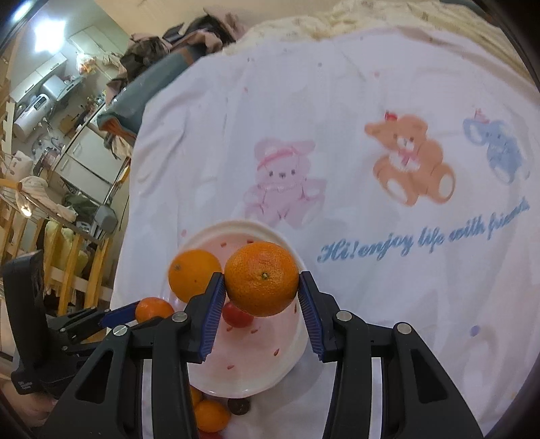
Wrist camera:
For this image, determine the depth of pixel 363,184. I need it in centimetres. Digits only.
20.0
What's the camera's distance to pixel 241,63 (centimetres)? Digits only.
47.4
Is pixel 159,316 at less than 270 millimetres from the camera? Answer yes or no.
Yes
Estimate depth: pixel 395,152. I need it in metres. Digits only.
0.194
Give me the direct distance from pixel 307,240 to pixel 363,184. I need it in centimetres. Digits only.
8.5
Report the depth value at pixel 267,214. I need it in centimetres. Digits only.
24.4
